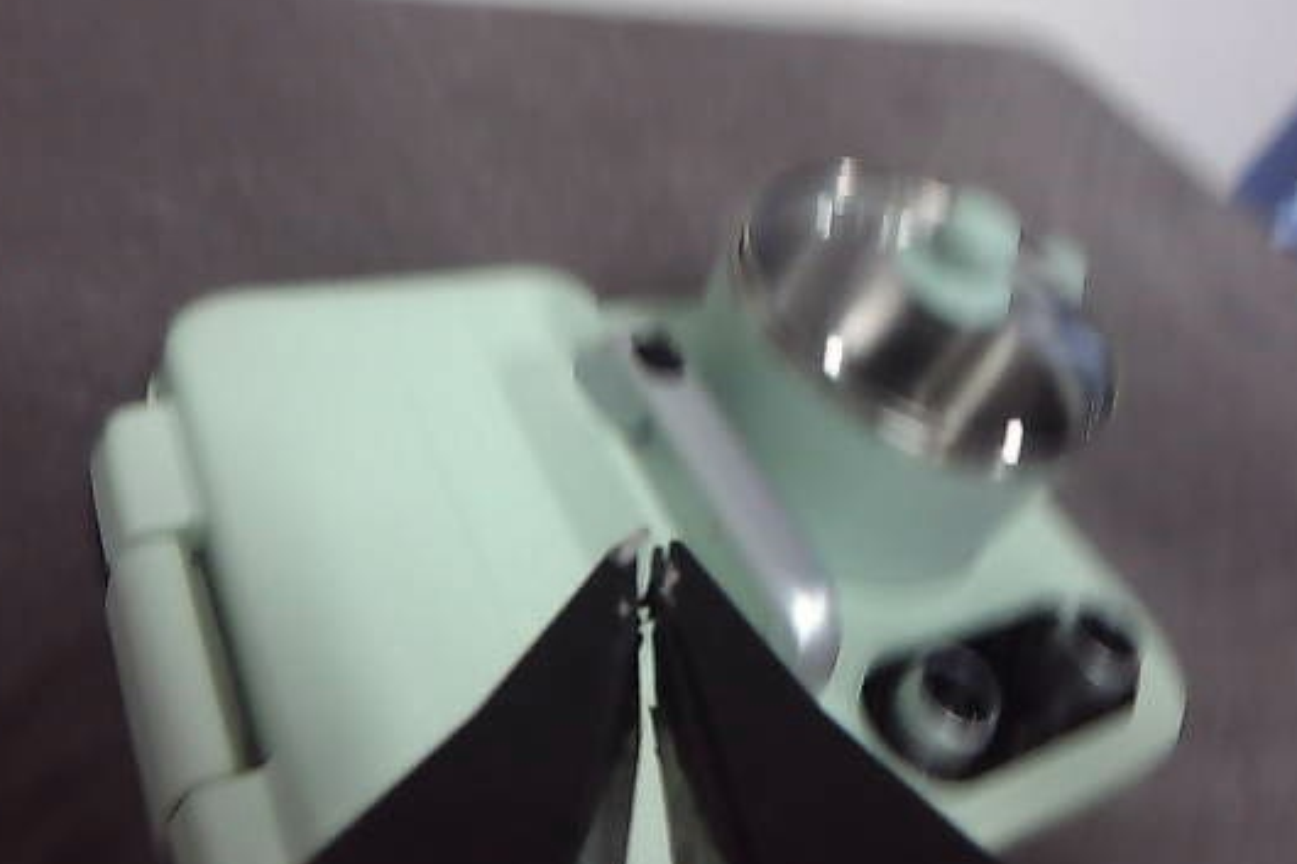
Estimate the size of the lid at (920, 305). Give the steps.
Actual span ≈ 15.3 cm
Edges: (757, 201), (1102, 420)
Span in pixels = √((1102 − 757)² + (420 − 201)²) = 409 px
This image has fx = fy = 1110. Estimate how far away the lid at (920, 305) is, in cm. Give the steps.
Distance = focal length × actual span / span in pixels = 1110 × 15.3 / 409 = 41.5 cm
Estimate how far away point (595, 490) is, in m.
0.377
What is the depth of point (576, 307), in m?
0.447
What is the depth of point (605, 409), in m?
0.398
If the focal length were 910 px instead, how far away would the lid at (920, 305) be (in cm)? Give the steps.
Distance = focal length × actual span / span in pixels = 910 × 15.3 / 409 = 34.0 cm
